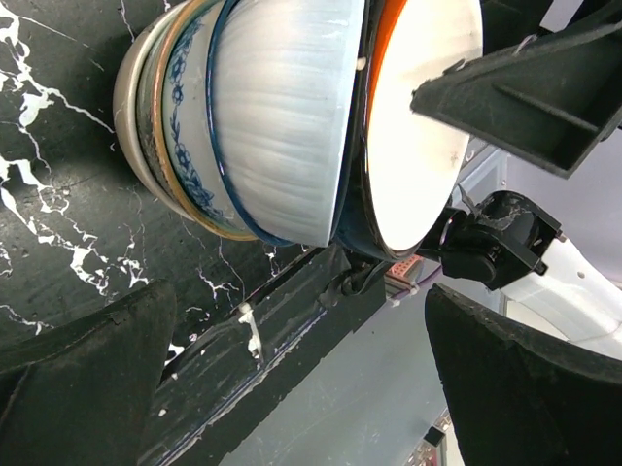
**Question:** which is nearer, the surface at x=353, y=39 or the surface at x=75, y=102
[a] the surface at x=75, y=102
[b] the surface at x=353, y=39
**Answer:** b

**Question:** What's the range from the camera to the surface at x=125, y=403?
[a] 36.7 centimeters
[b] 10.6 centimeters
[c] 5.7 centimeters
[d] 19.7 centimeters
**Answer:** b

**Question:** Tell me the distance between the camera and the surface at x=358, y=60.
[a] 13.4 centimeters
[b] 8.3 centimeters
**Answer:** a

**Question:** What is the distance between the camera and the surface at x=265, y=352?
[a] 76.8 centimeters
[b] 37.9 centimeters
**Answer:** b

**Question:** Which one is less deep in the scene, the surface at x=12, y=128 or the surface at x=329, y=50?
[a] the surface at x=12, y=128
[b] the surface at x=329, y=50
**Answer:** b

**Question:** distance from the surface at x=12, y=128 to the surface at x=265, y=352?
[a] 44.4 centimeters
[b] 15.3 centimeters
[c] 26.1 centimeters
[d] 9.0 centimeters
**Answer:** c

